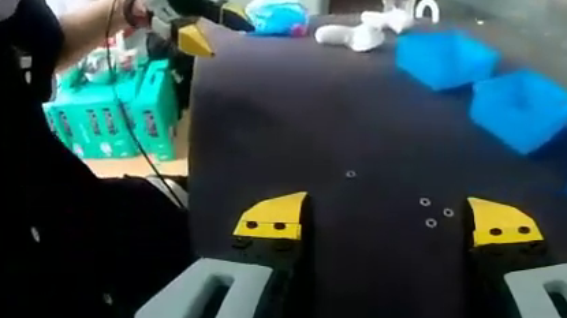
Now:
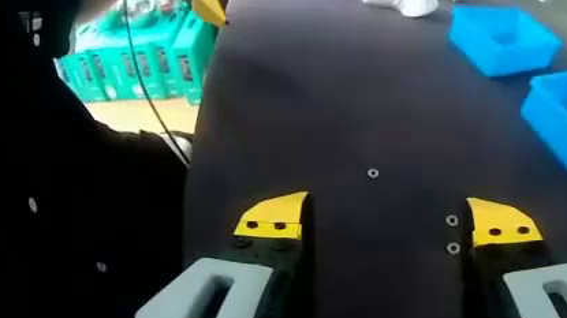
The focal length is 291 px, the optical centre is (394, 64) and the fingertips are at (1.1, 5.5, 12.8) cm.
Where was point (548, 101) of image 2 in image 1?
[492, 102]
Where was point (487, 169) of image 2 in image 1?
[451, 164]
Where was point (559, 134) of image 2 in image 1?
[507, 127]
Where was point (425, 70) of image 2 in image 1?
[381, 92]
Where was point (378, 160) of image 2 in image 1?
[354, 165]
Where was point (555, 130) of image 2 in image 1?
[502, 124]
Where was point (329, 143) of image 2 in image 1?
[311, 156]
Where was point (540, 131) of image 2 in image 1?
[488, 127]
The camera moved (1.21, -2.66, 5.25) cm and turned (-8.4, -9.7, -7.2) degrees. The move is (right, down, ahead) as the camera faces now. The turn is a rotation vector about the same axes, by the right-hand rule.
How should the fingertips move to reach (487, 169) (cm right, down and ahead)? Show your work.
Match in image 1: (451, 164)
Lens distortion: too large to triangulate
Estimated depth ≈ 25.6 cm
Right of the camera ≈ 8.9 cm
Down from the camera ≈ 10.2 cm
Offset = (right, down, depth) − fingertips = (8.9, 10.2, 25.6) − (1.1, 5.5, 12.8) = (7.8, 4.7, 12.8) cm
Between the fingers? no
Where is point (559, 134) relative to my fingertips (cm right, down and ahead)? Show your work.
Match in image 1: (507, 127)
Lens distortion: too large to triangulate
Estimated depth ≈ 27.9 cm
Right of the camera ≈ 18.3 cm
Down from the camera ≈ 7.8 cm
Offset = (right, down, depth) − fingertips = (18.3, 7.8, 27.9) − (1.1, 5.5, 12.8) = (17.2, 2.3, 15.1) cm
Between the fingers? no
